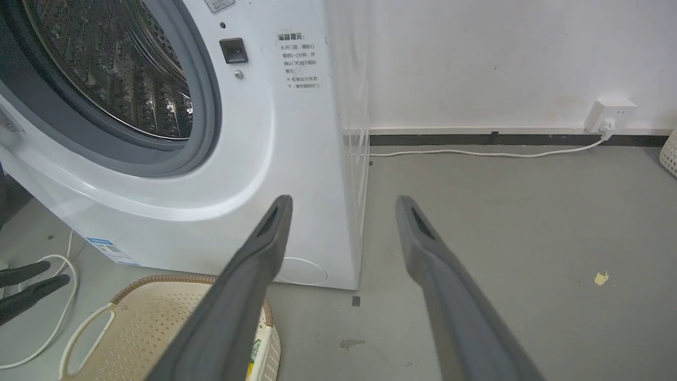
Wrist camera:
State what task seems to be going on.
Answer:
A robot or hand-held gripper seems to be doing a laundry task at an open washing machine.
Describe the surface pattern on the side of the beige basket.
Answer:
The beige basket's side is dotted with many small holes.
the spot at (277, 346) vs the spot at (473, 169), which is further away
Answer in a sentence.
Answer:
In this photo, of the spot at (277, 346) and the spot at (473, 169), the more distant one is the spot at (473, 169).
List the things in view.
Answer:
In view are a white washing machine, a beige basket, gripper fingers, a white cable, a wall socket with a plug, a grey floor and a pale wall.
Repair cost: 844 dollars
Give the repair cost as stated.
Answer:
844 dollars
